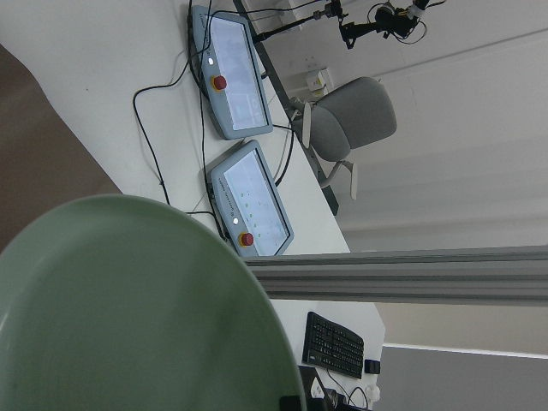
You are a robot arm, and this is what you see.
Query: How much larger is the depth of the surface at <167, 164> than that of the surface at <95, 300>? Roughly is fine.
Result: Depth difference is 22 in.
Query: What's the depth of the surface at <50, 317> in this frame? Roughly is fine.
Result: It's about 8 in away.
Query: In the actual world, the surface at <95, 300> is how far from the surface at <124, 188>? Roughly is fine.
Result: 20 in
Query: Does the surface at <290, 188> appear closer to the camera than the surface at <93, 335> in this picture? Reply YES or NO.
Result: NO
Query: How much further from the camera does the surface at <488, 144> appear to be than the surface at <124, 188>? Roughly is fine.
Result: by 63 in
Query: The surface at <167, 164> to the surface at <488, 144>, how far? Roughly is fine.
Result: 83 in
